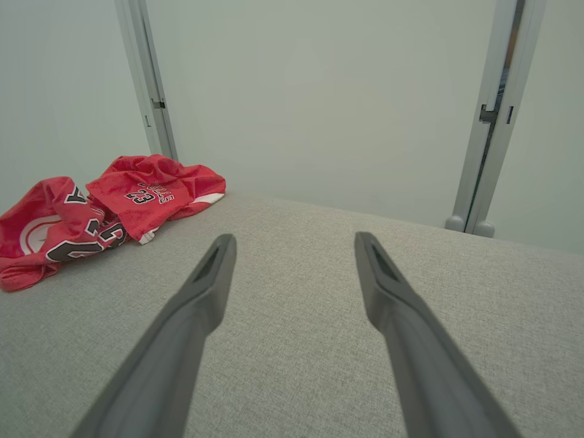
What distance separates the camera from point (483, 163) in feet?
2.260

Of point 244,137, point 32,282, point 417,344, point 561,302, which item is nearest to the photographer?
point 417,344

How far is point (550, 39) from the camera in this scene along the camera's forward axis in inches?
21.21

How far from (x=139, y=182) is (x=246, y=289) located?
28.4 centimetres

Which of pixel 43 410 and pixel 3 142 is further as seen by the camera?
pixel 3 142

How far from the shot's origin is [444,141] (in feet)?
2.290

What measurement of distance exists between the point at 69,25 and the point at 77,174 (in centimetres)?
38.2

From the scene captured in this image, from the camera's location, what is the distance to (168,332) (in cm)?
6.9

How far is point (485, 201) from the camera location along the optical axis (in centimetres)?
71.4

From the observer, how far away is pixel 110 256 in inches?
15.71

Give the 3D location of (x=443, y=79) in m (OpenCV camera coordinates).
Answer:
(0.330, -0.302, 0.649)

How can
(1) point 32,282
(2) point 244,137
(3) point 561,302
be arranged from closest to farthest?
(3) point 561,302, (1) point 32,282, (2) point 244,137

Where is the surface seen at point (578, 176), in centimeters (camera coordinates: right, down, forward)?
(58.3, -8.7, 60.0)

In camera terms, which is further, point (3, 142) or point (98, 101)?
point (98, 101)

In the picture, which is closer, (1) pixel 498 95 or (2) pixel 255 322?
(2) pixel 255 322

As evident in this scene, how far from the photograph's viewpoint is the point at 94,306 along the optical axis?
12.47 inches

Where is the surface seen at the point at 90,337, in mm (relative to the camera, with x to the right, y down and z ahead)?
(-196, 116, 281)

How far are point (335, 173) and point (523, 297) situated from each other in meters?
0.612

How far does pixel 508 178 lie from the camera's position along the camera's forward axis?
26.22 inches

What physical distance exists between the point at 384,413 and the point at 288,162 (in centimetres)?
78.7

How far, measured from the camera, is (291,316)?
0.943 ft

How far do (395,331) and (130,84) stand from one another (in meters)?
1.061

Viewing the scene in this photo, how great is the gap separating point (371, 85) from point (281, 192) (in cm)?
41.8
